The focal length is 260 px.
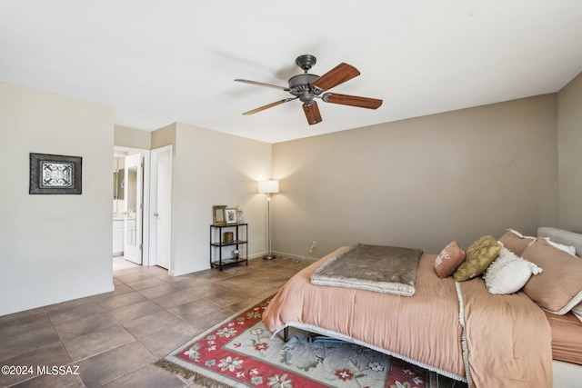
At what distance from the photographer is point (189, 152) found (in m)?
4.36

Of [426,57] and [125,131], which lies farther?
[125,131]

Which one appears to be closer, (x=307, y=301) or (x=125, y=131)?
(x=307, y=301)

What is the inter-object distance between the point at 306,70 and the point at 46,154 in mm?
3193

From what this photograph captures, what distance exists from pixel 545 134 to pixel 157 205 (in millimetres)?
5854

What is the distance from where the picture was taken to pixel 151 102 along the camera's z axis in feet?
11.0

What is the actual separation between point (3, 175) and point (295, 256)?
14.4 feet

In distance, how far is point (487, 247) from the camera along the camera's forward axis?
212 cm

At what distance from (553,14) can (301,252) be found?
15.0ft

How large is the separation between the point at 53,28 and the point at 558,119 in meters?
5.04

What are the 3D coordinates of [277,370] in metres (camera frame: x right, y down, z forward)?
(-0.10, 1.34, 1.94)

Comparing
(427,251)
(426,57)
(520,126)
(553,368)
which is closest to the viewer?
(553,368)

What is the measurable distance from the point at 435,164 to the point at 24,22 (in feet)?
15.0

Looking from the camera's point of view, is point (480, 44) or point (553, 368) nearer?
point (553, 368)

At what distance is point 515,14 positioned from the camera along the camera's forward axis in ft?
5.79

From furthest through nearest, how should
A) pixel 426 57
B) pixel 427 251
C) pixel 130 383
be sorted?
pixel 427 251 > pixel 426 57 > pixel 130 383

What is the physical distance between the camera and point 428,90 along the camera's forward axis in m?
2.99

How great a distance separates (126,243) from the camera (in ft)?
17.3

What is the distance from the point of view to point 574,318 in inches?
59.3

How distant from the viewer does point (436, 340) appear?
1668 millimetres

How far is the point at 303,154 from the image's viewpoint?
530 cm

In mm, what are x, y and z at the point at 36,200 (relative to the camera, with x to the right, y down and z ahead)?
(-2961, 74, 2988)

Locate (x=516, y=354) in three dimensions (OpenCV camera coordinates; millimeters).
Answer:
(1296, 923, 1472)
